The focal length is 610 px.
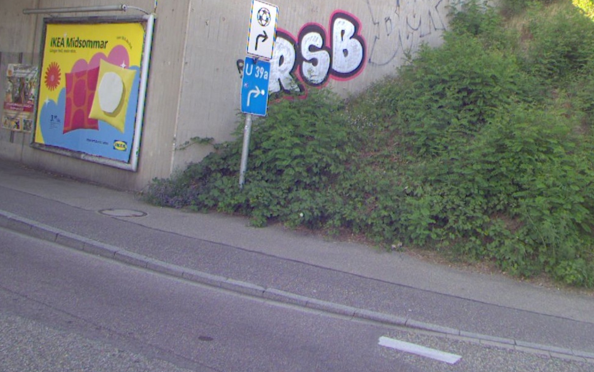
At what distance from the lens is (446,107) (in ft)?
33.9

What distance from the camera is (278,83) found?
11945mm

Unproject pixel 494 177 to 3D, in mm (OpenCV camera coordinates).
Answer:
(3008, -126, 9031)

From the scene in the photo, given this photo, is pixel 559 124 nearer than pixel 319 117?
Yes

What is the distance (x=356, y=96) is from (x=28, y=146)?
24.3 feet

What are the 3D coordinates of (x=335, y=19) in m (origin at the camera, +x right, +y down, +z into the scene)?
(0.84, -3.40, 12.75)

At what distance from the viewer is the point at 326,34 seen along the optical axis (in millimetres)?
12610

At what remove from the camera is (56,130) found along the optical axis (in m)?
12.9

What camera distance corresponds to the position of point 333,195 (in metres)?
9.14

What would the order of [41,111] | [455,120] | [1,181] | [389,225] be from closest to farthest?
[389,225] < [455,120] < [1,181] < [41,111]

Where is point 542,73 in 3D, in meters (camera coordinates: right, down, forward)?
(5.00, -2.19, 11.91)

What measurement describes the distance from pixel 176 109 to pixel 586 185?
22.0 feet

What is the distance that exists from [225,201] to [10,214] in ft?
9.98

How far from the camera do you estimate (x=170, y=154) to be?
1071 cm

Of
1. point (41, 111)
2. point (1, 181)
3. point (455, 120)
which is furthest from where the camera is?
point (41, 111)

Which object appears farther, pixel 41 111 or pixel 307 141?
pixel 41 111

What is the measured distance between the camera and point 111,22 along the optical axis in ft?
38.3

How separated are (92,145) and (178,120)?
7.93ft

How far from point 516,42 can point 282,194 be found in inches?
303

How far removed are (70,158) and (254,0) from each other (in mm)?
5421

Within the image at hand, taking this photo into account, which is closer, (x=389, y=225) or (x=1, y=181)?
(x=389, y=225)

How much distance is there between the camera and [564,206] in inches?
323

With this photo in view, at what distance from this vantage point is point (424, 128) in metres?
10.5
